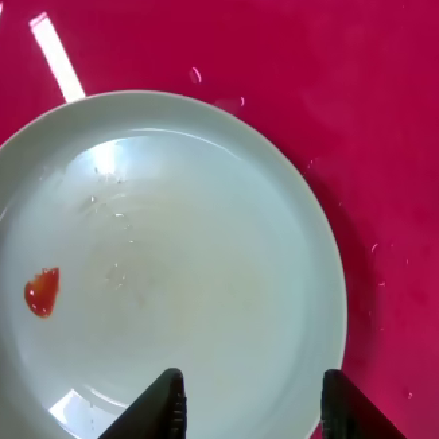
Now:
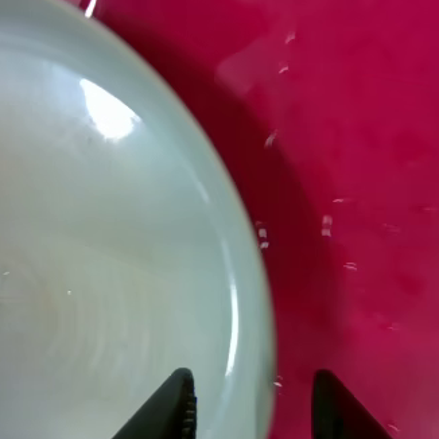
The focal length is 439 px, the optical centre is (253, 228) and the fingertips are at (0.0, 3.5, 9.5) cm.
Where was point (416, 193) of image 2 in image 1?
[424, 241]
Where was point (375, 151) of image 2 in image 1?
[401, 216]
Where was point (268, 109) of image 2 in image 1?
[340, 189]
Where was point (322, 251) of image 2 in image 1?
[366, 275]
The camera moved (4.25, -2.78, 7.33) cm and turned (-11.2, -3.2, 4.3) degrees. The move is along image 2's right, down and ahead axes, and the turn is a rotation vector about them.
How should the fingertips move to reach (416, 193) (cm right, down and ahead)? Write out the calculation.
Match in image 1: (424, 241)
Lens distortion: small
With the camera's turn undone = (424, 241) rotated by (11.2, 3.2, -4.3) degrees = (453, 139)
Shift in y = 139 − 193 = -54 px
Pixels from centre = 139 − 228 = -89 px
Depth = (focal length × move down − pixels from centre × move ahead) / shift = (439 × (-2.78) − (-89) × 7.33) / (-54) = (-1220.42 − (-652.37)) / (-54) = -568.05 / (-54) = 10.5 cm
Right of the camera = (x − centre x) × depth / focal length = (416 − 253) × 10.5 / 439 = 3.9 cm
Down from the camera = (y − centre y) × depth / focal length = (193 − 228) × 10.5 / 439 = -0.8 cm
From the fingertips = (right, down, depth) − fingertips = (3.9, -0.8, 10.5) − (0.0, 3.5, 9.5) = (3.9, -4.3, 1.0) cm
Between the fingers? no
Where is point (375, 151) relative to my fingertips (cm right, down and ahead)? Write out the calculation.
Match in image 1: (401, 216)
Lens distortion: small
With the camera's turn undone = (401, 216) rotated by (11.2, 3.2, -4.3) degrees = (429, 115)
Shift in x = 429 − 375 = 54 px
Pixels from centre = 429 − 253 = 176 px
Depth = (focal length × move right − pixels from centre × move ahead) / shift = (439 × 4.25 − 176 × 7.33) / 54 = (1865.75 − 1290.08) / 54 = 575.67 / 54 = 10.7 cm
Right of the camera = (x − centre x) × depth / focal length = (375 − 253) × 10.7 / 439 = 3.0 cm
Down from the camera = (y − centre y) × depth / focal length = (151 − 228) × 10.7 / 439 = -1.9 cm
From the fingertips = (right, down, depth) − fingertips = (3.0, -1.9, 10.7) − (0.0, 3.5, 9.5) = (3.0, -5.4, 1.2) cm
Between the fingers? no
